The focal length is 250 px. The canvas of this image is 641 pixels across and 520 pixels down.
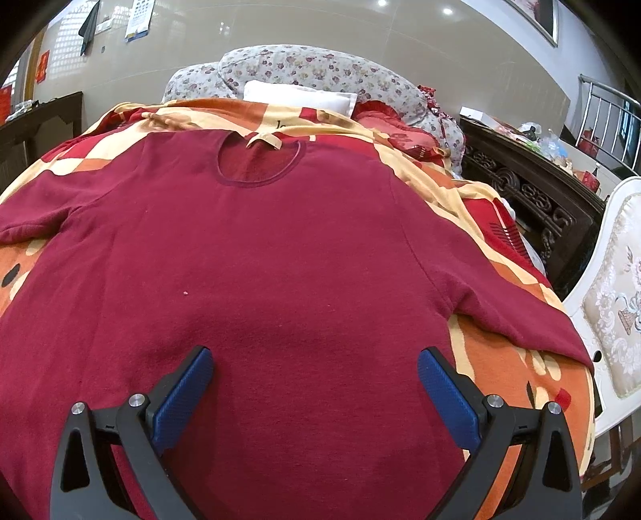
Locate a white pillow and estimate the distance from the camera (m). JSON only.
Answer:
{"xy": [300, 96], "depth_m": 0.685}

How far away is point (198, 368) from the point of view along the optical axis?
90 mm

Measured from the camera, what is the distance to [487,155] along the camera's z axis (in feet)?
2.878

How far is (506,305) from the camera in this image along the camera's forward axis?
0.645 feet

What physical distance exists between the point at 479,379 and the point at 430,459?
0.279 feet

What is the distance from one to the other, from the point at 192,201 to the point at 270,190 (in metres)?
0.072

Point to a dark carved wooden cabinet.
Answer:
[532, 191]

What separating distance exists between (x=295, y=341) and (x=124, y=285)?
0.118 metres

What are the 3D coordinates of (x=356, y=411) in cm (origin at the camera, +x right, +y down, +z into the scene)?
(2.0, 6.6, 10.5)

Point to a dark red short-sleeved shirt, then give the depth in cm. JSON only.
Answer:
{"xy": [256, 256], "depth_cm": 16.0}

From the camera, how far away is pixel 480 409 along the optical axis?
0.058 m

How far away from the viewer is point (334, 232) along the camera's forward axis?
0.185 meters

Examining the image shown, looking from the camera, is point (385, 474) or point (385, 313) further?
point (385, 313)

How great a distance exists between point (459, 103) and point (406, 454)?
1587mm

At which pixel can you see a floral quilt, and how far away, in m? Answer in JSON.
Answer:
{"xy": [320, 67], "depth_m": 0.689}

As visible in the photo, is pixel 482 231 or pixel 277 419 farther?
pixel 482 231

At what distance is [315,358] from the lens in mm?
122

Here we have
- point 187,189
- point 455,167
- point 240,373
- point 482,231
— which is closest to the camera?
point 240,373

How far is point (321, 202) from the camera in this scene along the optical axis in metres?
0.206

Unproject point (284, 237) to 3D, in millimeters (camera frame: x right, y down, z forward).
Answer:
(-23, -28, 176)

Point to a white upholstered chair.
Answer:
(613, 288)

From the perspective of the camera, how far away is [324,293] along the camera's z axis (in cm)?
15.0
